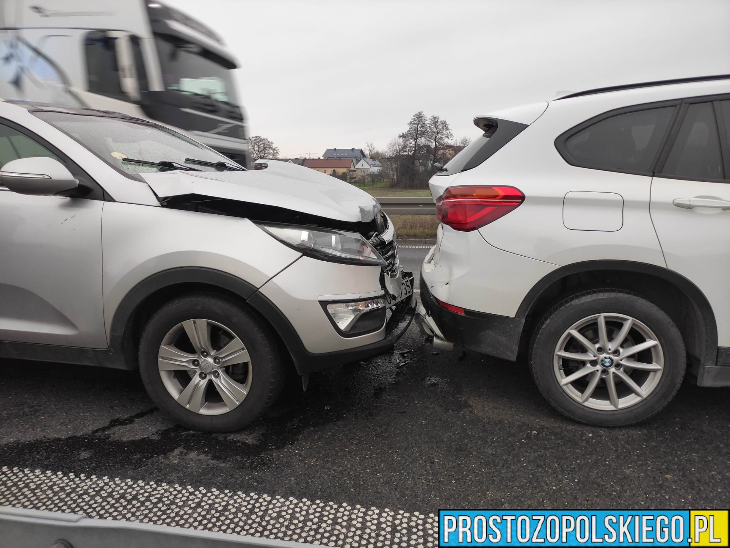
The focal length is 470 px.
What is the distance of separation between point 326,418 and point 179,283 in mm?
1026

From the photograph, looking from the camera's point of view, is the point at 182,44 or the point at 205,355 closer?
the point at 205,355

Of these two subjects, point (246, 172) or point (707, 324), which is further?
point (246, 172)

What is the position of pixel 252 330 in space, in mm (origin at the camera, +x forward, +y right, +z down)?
(2213, -523, 264)

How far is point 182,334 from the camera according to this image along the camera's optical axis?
2344 millimetres

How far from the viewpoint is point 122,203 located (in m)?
2.28

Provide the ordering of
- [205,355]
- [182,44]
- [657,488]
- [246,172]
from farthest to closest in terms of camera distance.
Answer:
[182,44] > [246,172] > [205,355] > [657,488]

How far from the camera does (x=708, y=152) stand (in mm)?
2217

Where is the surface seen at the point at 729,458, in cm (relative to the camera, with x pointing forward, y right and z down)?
(213, 164, 83)

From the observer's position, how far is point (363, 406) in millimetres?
2658

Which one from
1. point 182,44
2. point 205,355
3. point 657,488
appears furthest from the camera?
point 182,44

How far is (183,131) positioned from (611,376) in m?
7.74

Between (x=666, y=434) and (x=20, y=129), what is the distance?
362cm

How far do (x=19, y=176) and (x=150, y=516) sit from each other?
5.36 ft

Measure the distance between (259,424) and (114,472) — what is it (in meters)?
0.68

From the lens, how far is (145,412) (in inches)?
103

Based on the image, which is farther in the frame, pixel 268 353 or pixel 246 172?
pixel 246 172

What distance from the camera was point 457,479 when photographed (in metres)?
2.02

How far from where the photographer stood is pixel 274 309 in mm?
2166

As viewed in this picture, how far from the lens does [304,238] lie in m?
2.21

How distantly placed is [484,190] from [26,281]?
235cm

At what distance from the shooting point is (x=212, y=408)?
7.75 feet

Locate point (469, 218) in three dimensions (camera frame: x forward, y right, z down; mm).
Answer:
(2396, 528, -283)
